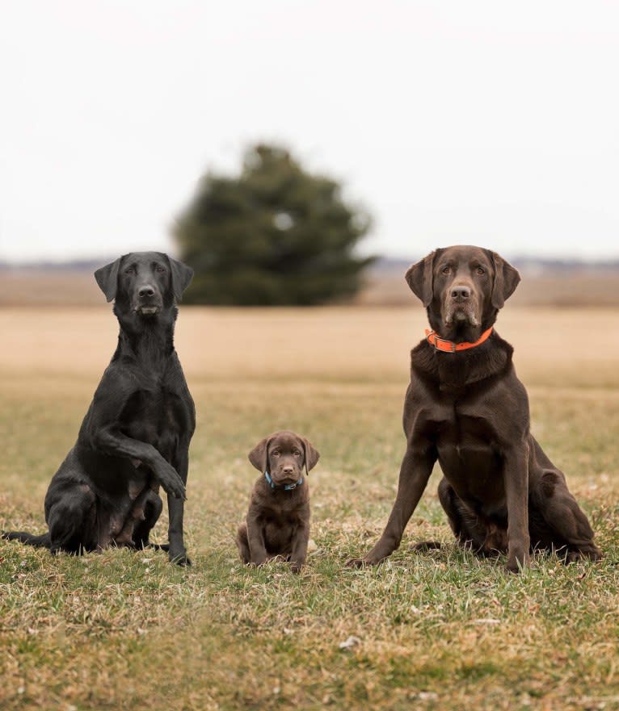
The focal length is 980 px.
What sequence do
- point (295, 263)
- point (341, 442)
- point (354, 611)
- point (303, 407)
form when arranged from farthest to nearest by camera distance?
point (295, 263)
point (303, 407)
point (341, 442)
point (354, 611)

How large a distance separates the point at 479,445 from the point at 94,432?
7.81 feet

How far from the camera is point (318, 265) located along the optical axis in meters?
49.3

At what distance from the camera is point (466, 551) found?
6.11m

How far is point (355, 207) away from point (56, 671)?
47.7 meters

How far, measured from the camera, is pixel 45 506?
6.44 meters

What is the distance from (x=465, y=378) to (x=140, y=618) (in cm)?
223

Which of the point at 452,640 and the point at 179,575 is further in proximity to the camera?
the point at 179,575

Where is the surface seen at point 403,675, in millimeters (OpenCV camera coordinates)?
(412, 1399, 4277)

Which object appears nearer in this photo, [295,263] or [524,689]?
[524,689]

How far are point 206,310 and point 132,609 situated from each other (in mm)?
39164

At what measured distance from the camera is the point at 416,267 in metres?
5.81

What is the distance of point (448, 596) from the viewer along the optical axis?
16.9 feet

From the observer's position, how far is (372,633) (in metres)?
4.64

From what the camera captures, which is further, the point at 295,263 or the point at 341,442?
the point at 295,263

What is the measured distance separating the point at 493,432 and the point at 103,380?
2.46 metres

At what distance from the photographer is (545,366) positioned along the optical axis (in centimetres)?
2205

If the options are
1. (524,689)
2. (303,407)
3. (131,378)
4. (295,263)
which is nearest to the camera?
(524,689)

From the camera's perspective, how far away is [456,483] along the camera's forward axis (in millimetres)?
5789

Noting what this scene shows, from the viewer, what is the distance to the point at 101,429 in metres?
6.07

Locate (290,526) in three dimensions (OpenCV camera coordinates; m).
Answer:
(-0.12, 1.11, 6.31)

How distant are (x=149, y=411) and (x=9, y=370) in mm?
17276

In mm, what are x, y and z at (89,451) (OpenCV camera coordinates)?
(-1421, 620, 6312)
